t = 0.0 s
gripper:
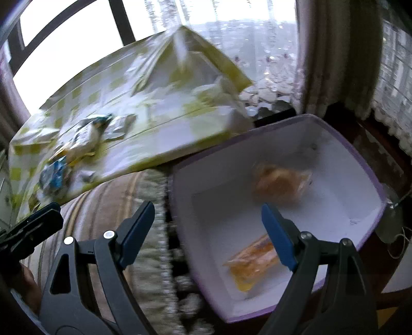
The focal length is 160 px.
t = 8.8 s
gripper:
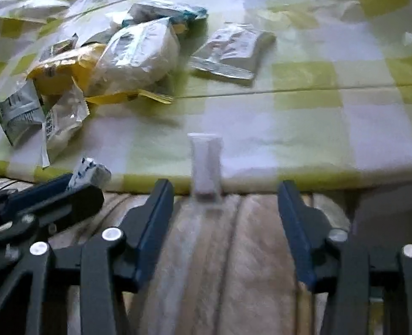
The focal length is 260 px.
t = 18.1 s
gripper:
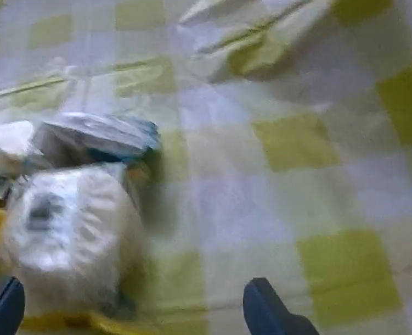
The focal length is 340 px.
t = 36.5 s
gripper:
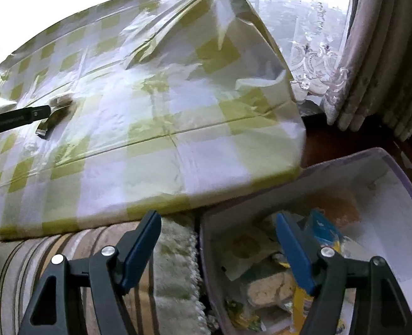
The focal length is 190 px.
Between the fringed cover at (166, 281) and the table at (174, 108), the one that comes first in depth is the fringed cover.
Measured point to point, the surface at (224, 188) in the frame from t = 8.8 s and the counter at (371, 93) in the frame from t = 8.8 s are 5.5 inches apart.
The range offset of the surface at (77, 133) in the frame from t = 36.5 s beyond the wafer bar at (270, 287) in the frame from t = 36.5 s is 1.1 inches.
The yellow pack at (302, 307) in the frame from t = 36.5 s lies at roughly 5.7 inches from the camera.
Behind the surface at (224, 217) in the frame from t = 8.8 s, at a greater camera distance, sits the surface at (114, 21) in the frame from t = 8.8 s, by 5.1 inches.
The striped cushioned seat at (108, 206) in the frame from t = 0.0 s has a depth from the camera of 5.8 inches.
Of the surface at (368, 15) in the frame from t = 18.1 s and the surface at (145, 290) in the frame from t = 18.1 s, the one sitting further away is the surface at (368, 15) in the frame from t = 18.1 s.
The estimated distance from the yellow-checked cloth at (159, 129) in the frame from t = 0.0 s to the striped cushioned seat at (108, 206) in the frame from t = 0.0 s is 6.3 inches.
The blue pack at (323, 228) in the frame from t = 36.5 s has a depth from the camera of 7.9 inches.
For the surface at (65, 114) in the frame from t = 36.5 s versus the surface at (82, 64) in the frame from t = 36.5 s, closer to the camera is the surface at (65, 114) in the frame from t = 36.5 s.
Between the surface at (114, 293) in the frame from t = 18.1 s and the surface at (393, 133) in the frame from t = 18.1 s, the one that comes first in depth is the surface at (114, 293) in the frame from t = 18.1 s.
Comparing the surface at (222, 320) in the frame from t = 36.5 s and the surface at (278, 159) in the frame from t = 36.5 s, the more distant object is the surface at (278, 159) in the frame from t = 36.5 s.
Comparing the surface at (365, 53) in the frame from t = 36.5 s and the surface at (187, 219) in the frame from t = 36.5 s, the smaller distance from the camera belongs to the surface at (187, 219) in the frame from t = 36.5 s.
